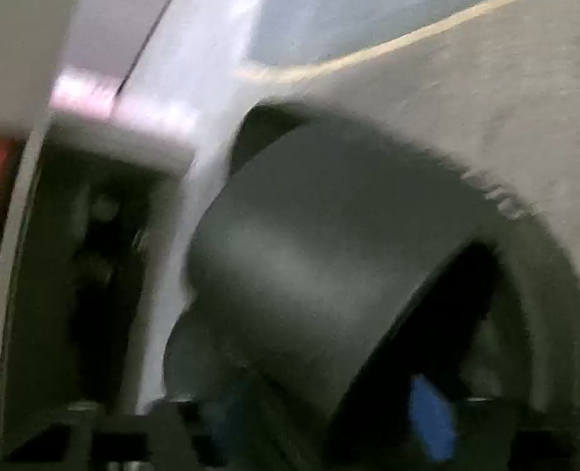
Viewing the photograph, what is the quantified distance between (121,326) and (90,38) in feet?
3.590

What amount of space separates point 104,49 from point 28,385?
44.84 inches

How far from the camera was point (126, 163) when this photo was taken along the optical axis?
0.630m

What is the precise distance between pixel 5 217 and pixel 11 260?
1.99 inches

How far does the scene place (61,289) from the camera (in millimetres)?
610

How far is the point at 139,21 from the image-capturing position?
128.2 cm

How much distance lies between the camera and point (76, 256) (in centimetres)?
62.6

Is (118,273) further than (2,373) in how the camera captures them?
Yes

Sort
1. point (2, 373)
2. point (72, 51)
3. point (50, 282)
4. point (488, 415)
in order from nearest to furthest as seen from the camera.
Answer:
point (488, 415), point (2, 373), point (50, 282), point (72, 51)

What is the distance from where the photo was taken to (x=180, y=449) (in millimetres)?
74

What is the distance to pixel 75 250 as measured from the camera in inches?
24.65

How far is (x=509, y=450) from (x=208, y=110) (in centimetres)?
53.6

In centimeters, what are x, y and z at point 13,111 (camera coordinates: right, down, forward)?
(-31.4, -14.7, 44.7)

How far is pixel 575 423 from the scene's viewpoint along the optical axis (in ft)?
0.233

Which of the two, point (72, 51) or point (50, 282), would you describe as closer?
point (50, 282)

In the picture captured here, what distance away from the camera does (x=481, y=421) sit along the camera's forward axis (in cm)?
7.7

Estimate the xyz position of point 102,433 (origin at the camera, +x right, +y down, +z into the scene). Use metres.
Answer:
(-0.036, 0.036, 0.077)
